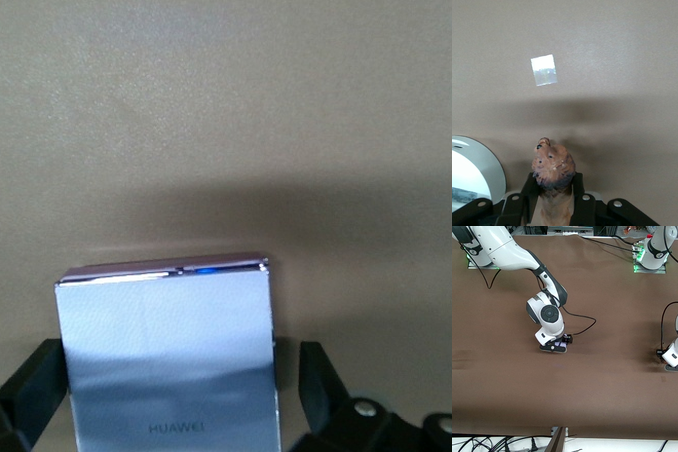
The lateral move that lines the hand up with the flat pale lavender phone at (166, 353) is 5 mm to the left.
